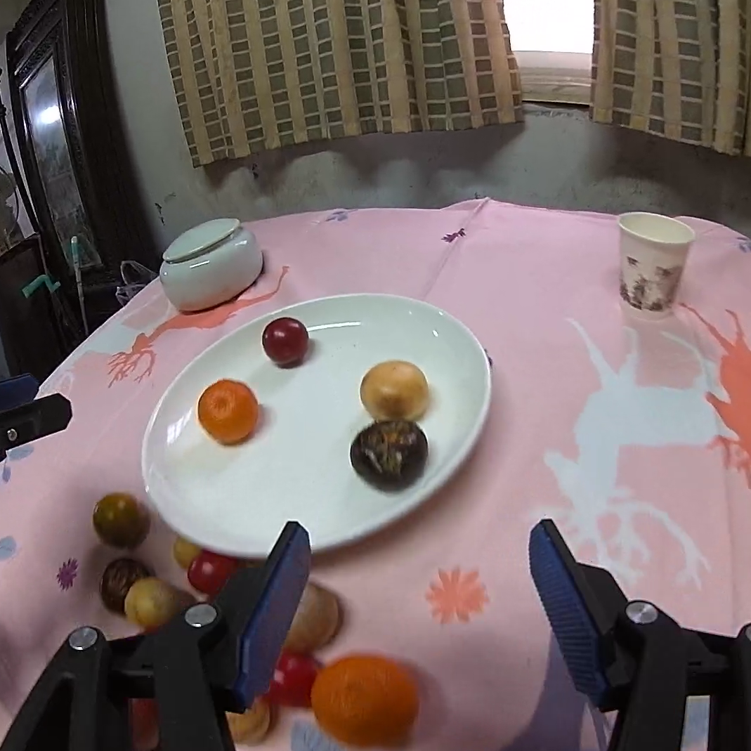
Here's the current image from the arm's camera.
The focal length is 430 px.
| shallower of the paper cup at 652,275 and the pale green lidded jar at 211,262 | paper cup |
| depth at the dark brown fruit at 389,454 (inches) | 9.4 |
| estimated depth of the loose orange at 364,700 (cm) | 14.6 |
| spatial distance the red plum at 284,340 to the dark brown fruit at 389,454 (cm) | 16.0 |
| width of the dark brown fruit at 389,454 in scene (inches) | 1.8 |
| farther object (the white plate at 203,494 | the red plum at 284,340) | red plum |
